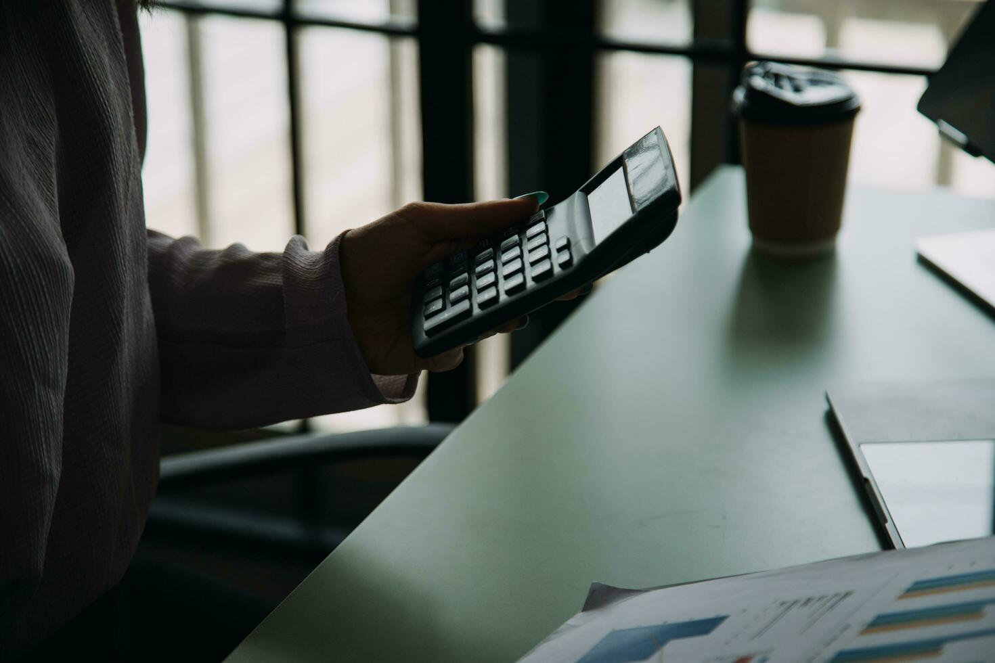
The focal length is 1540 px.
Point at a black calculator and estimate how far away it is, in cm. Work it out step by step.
Pixel: (550, 249)
Edges: (413, 335), (675, 174)
Span in pixels = √((675 - 413)² + (335 - 174)²) = 308 px
True span ≈ 17.0 cm
Depth = focal length × true span / span in pixels = 1540 × 17.0 / 308 = 85.0 cm
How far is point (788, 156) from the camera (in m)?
1.09
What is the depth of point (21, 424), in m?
0.79
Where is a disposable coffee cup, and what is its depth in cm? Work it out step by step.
Pixel: (794, 155)
Edges: (790, 65), (798, 256)
Span in pixels = √((798 - 790)² + (256 - 65)²) = 191 px
True span ≈ 13.6 cm
Depth = focal length × true span / span in pixels = 1540 × 13.6 / 191 = 109.7 cm
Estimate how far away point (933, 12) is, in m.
1.48
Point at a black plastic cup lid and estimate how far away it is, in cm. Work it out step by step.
Pixel: (793, 95)
Edges: (734, 91), (859, 101)
Span in pixels = √((859 - 734)² + (101 - 91)²) = 125 px
True span ≈ 9.0 cm
Depth = focal length × true span / span in pixels = 1540 × 9.0 / 125 = 110.9 cm
